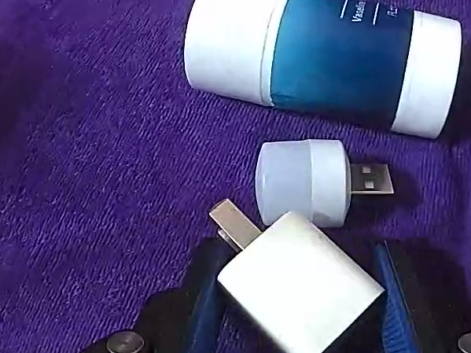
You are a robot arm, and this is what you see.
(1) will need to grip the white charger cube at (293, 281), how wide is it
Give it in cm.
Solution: 2.9 centimetres
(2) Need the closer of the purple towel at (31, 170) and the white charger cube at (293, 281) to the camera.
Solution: the white charger cube
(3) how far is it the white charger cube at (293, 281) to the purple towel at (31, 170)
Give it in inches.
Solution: 3.8 inches
